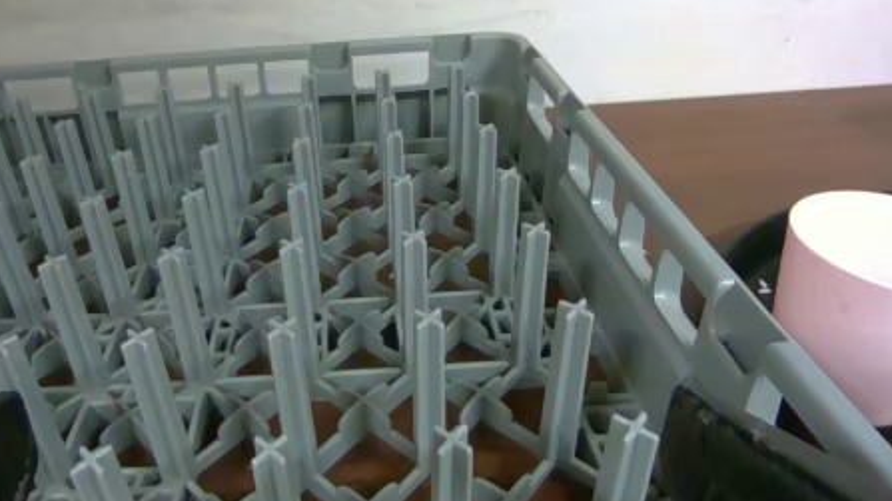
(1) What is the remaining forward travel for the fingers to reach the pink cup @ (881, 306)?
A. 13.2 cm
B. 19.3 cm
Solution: A
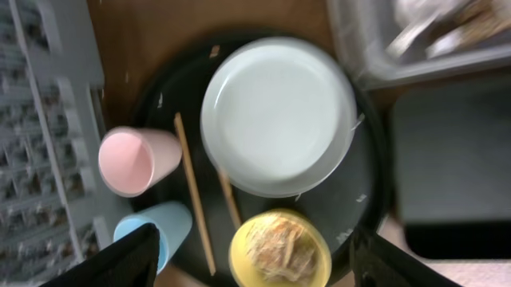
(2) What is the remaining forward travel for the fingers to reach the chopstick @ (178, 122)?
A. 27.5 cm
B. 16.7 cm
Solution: A
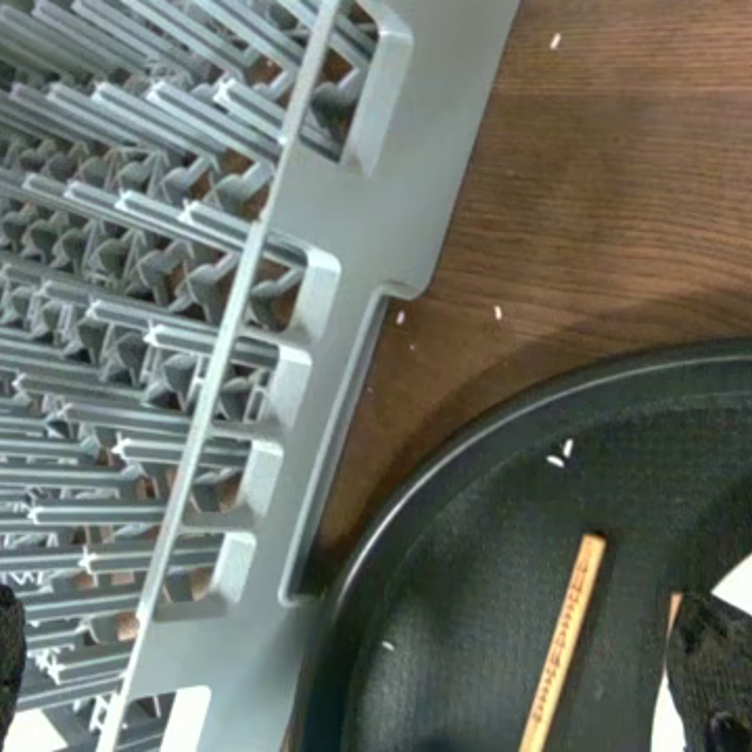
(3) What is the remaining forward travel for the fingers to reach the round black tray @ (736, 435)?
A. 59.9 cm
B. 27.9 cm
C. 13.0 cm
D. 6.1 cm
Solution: C
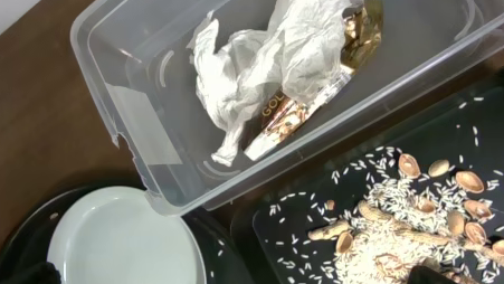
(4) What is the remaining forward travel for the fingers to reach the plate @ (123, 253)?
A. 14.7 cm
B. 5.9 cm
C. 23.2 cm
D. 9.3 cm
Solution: C
